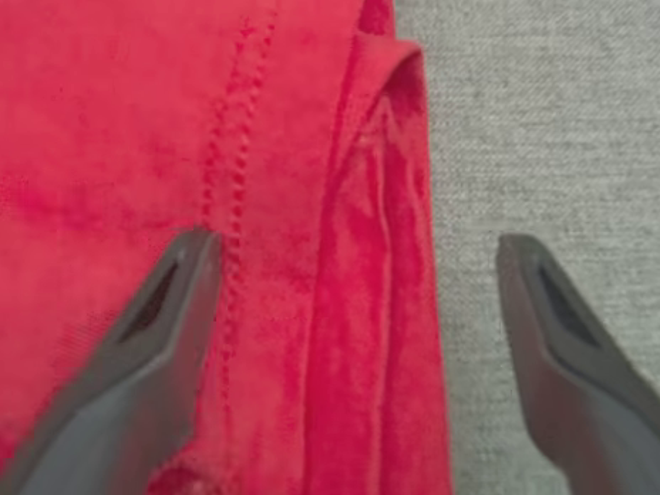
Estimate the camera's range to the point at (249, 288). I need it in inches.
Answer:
Roughly 4.0 inches
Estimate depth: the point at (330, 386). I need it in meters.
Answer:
Roughly 0.102 meters
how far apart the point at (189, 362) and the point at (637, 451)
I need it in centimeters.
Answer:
Roughly 5.2 centimeters
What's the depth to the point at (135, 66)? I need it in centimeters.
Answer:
Roughly 11.0 centimeters
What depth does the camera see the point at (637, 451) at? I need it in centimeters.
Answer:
Roughly 7.1 centimeters
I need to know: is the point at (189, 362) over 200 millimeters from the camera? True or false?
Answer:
False
